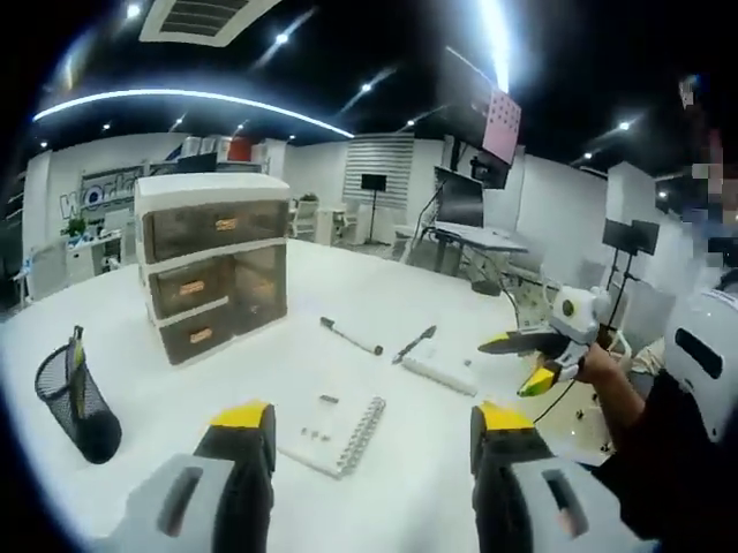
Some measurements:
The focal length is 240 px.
depth of the point at (399, 381) - 1.0 feet.
farther item, the point at (382, 112) vs the point at (360, 163) - The point at (360, 163).
distance camera to the point at (211, 129) - 10.5 feet.
real distance the point at (524, 212) to the point at (382, 112) - 10.6 feet.
depth of the point at (378, 463) - 0.6 feet.
distance from camera to the point at (348, 142) - 15.9 feet.
